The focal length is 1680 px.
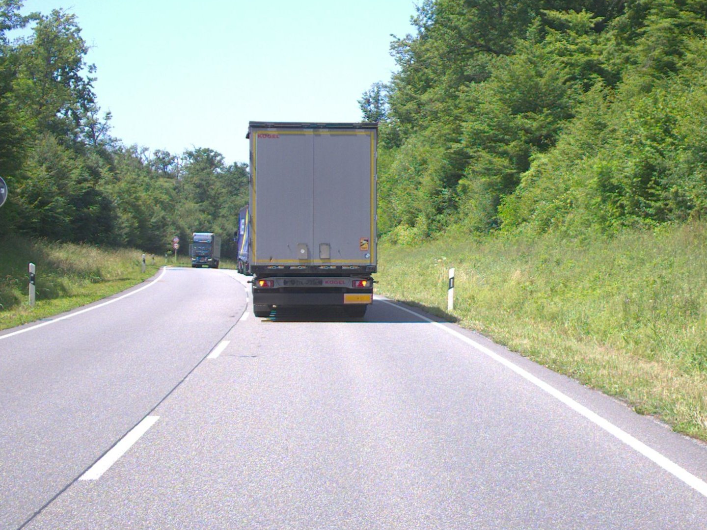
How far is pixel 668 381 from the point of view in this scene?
19552 millimetres

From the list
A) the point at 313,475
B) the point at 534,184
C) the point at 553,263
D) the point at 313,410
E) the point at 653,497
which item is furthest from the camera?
the point at 534,184

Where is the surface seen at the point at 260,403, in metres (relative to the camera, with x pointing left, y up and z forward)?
(0.89, -1.31, 16.09)

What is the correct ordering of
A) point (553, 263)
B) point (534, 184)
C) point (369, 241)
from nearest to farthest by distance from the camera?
point (369, 241) < point (553, 263) < point (534, 184)

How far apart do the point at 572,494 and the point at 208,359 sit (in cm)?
1251

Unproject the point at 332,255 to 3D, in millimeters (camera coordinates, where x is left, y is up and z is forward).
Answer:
(411, 186, 32645)

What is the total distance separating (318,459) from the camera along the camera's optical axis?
1181cm

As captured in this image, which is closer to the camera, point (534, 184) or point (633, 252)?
point (633, 252)

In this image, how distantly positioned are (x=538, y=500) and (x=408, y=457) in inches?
79.5

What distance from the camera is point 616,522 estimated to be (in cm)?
928

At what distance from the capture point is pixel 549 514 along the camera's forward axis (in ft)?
31.1

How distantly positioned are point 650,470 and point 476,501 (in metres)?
1.97

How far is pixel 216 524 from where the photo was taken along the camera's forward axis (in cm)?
917

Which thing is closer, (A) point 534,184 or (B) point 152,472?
(B) point 152,472

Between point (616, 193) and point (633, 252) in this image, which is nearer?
point (633, 252)

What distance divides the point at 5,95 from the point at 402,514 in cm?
5832

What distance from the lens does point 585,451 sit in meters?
12.5

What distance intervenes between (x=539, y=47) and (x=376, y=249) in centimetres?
4804

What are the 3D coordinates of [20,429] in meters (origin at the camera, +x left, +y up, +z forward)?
(2.77, -1.35, 14.03)

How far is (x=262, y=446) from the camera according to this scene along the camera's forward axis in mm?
12711

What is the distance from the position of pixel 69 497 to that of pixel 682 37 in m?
49.7

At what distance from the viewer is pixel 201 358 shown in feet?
73.5

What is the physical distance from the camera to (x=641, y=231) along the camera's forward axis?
167 ft
